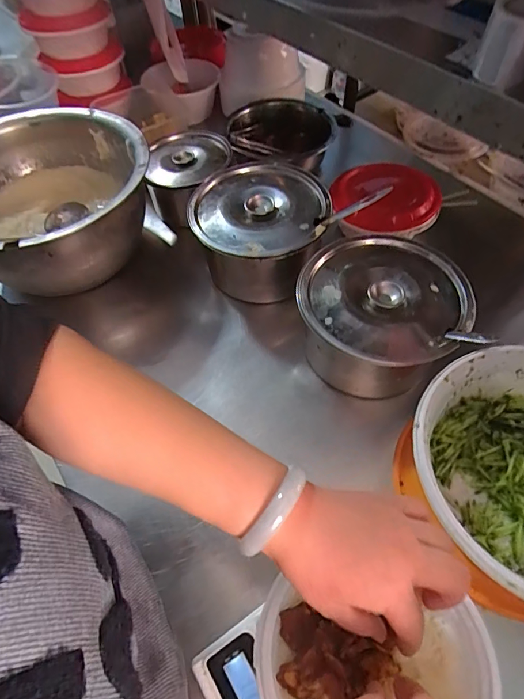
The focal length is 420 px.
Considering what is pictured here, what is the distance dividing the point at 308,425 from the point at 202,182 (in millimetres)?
390

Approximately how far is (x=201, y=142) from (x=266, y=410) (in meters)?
0.482

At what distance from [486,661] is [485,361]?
0.868ft

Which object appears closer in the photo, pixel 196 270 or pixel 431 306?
pixel 431 306

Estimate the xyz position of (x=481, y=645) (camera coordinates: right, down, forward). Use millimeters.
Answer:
(170, 229, 327)

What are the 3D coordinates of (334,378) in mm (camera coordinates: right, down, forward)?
(93, 36, 538)

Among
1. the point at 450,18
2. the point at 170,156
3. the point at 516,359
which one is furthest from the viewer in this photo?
the point at 170,156

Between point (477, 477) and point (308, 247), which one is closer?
point (477, 477)

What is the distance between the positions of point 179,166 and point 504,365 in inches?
21.44

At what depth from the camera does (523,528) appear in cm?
42.2

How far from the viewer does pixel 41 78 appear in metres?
0.933

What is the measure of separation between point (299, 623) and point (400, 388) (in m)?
0.292

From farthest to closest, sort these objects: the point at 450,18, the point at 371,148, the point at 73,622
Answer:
the point at 371,148 → the point at 450,18 → the point at 73,622

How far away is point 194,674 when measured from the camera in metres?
0.369

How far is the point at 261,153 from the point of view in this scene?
2.533 feet

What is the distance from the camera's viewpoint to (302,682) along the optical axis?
0.297 m

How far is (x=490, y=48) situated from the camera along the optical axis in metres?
0.353

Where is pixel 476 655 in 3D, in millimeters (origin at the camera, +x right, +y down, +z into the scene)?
(164, 234, 323)

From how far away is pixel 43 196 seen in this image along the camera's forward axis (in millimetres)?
725

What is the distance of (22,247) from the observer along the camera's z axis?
0.504 m

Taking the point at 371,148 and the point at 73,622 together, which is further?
the point at 371,148

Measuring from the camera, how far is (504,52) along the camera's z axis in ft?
1.152

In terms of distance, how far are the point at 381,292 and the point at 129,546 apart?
363mm
